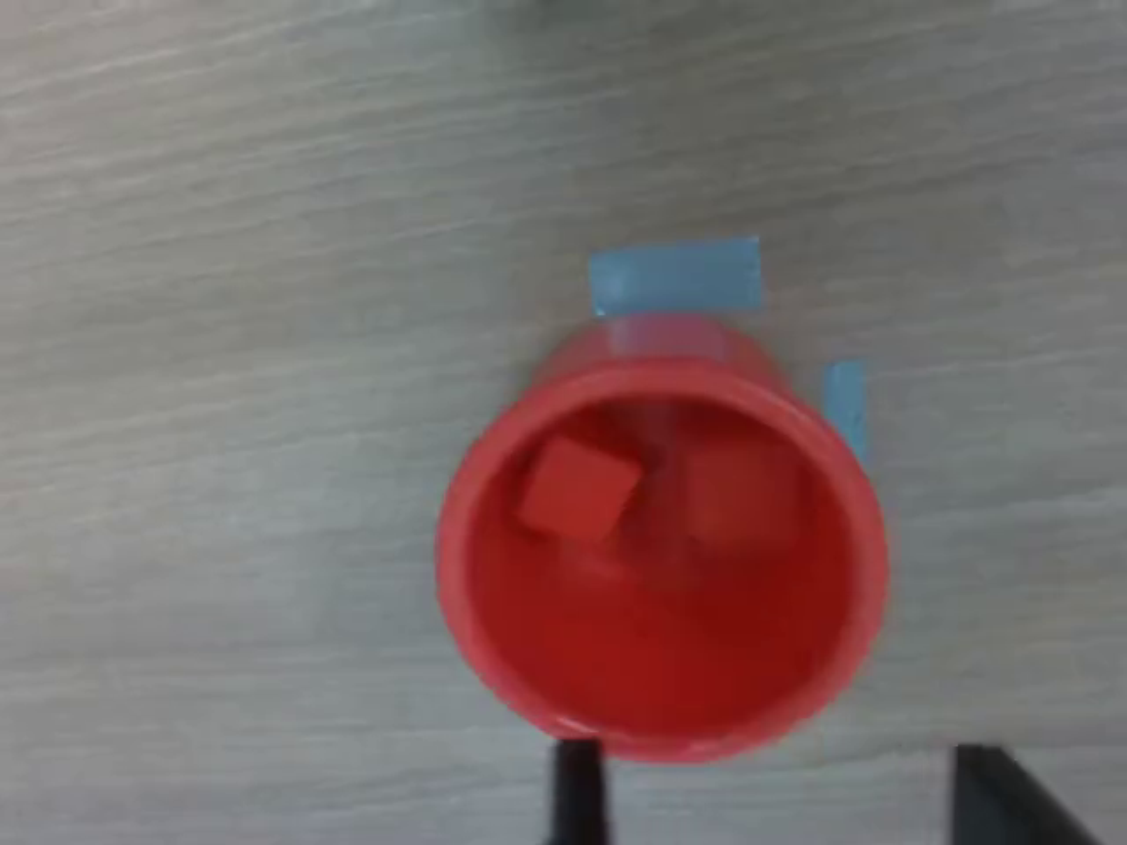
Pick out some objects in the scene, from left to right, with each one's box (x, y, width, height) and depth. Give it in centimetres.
red cup: [437, 315, 451, 445], 30.1 cm
red cube: [518, 435, 125, 107], 27.5 cm
blue tape strip: [590, 238, 172, 79], 27.8 cm
blue tape strip: [822, 361, 46, 102], 28.7 cm

